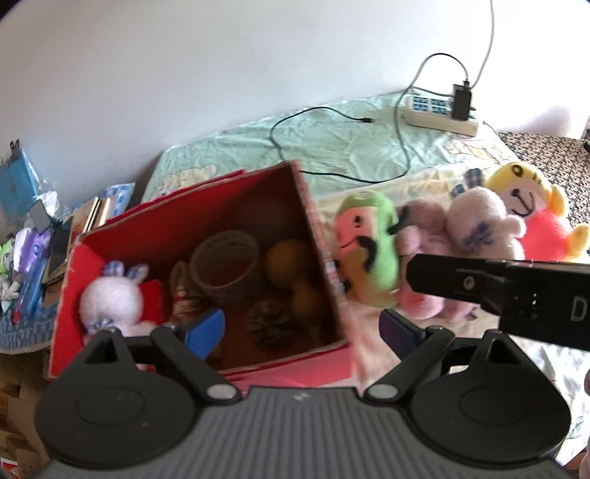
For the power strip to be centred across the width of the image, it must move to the left.
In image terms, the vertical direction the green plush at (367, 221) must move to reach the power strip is up.
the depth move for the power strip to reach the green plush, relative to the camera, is closer
